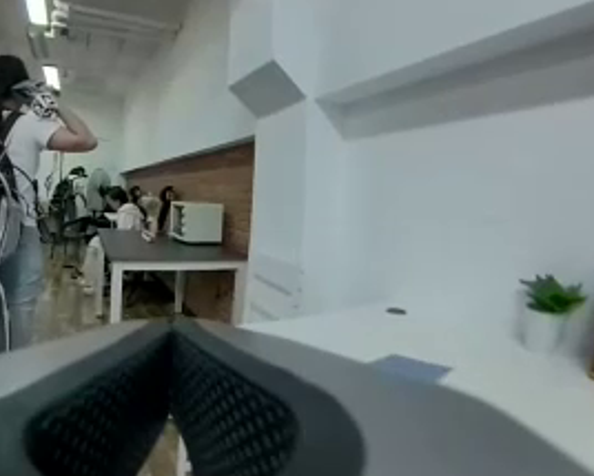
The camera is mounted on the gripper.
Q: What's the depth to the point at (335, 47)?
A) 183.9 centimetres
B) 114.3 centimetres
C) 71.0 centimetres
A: B)
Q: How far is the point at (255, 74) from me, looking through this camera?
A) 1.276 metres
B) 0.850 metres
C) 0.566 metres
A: A)
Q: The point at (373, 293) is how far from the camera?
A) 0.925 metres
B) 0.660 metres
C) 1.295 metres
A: C)
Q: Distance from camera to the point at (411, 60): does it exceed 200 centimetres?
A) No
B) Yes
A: A)
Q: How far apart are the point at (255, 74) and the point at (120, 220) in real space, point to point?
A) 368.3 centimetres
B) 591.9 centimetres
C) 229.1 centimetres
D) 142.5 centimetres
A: C)
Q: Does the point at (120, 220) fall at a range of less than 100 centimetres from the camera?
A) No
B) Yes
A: A)
